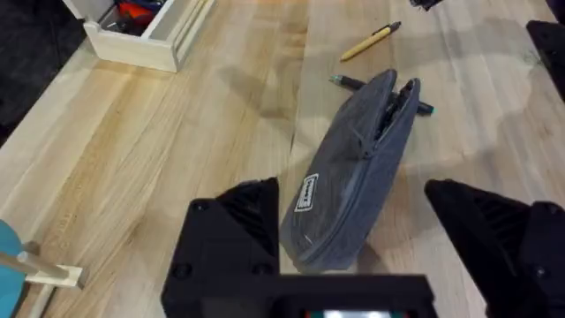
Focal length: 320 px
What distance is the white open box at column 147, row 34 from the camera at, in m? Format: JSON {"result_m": 0.411}
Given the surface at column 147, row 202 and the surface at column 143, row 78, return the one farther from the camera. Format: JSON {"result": "surface at column 143, row 78"}
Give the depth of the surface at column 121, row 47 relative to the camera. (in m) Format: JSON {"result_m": 0.414}
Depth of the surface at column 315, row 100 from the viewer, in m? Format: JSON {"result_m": 0.427}
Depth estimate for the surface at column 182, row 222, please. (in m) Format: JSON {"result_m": 0.320}
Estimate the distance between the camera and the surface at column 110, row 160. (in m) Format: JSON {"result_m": 0.353}
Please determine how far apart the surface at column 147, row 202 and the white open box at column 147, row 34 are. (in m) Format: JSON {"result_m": 0.224}
